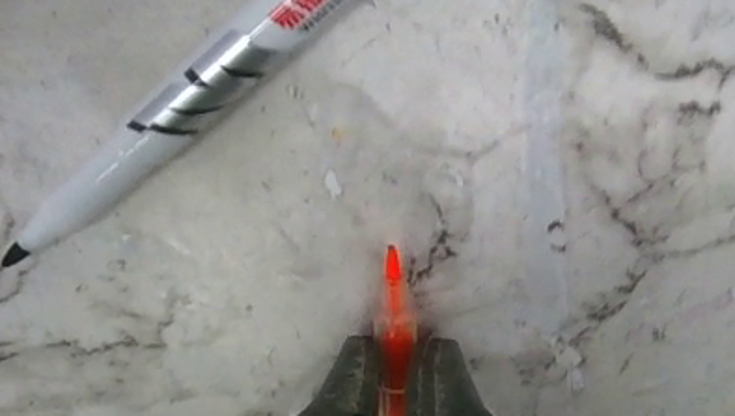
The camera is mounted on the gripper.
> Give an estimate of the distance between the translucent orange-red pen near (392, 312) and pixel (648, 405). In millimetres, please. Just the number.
53
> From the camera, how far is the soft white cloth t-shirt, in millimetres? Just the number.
no soft white cloth t-shirt visible
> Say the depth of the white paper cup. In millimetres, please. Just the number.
no white paper cup in this image
